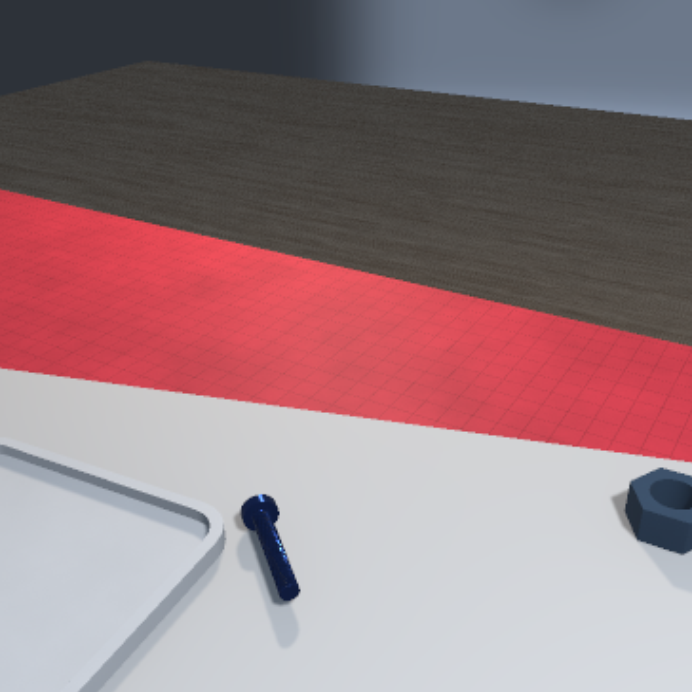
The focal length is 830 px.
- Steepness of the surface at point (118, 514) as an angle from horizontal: 0°
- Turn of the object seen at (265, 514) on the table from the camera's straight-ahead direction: 18°
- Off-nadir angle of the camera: 61°
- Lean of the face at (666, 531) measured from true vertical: 0°
